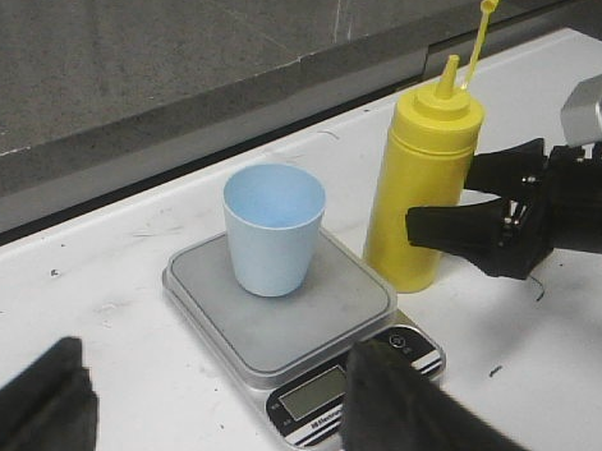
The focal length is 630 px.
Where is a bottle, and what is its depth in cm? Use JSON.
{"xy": [436, 118], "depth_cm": 43.2}
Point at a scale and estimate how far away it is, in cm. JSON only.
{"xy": [283, 345], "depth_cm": 45.2}
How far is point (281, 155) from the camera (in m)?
0.692
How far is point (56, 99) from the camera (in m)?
0.594
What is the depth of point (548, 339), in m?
0.499
